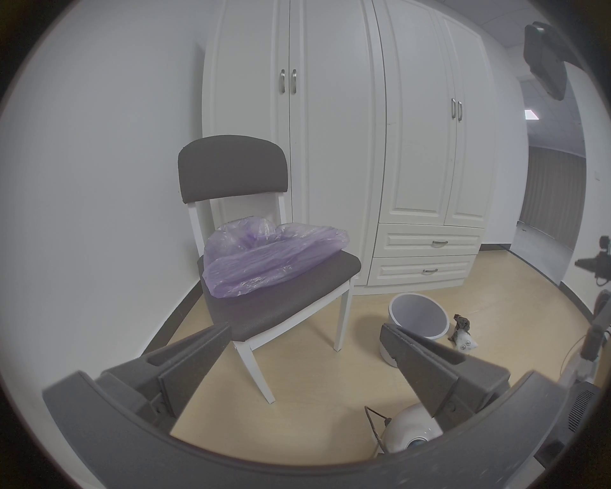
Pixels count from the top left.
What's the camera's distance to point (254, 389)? 457 mm.
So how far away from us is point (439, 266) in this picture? 824 mm.
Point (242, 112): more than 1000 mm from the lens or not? Nope.
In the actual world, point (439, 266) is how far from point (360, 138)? 847 mm.
